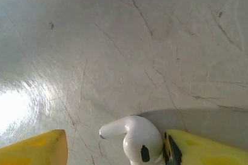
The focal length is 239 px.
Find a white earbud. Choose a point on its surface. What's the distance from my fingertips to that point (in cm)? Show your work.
Where the fingertips would meet: at (114, 142), depth ~ 9.3 cm
White earbud: at (139, 145), depth ~ 8.9 cm
Forward = object depth - fingertip depth = 8.9 - 9.3 = -0.4 cm
Right of the fingertips ~ 0.9 cm
Down from the fingertips ~ 0.0 cm
Total distance = sqrt(forward**2 + right**2 + down**2) = sqrt((-0.4)**2 + 0.9**2 + 0.0**2) = 1.0 cm
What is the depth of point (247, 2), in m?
0.07
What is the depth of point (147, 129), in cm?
9.3
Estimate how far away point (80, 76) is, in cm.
12.1
